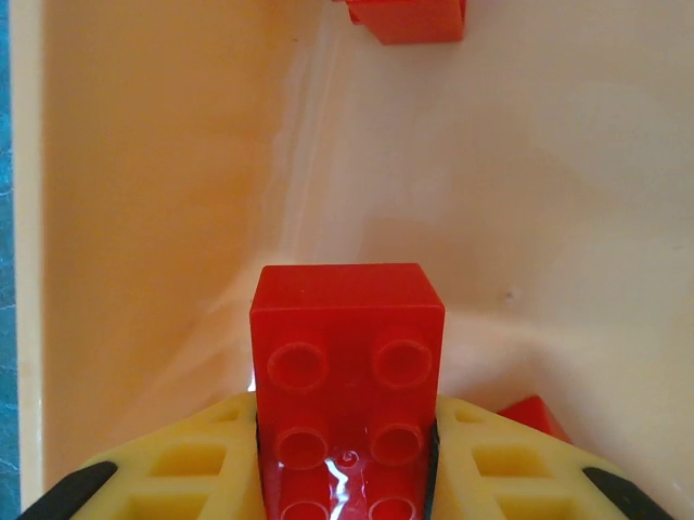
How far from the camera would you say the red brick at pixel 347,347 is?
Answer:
approximately 0.069 m
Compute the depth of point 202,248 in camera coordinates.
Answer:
approximately 0.099 m
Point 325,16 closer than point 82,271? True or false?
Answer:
false
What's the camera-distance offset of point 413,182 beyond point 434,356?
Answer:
approximately 0.038 m
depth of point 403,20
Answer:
approximately 0.086 m
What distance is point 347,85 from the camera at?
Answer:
approximately 0.105 m
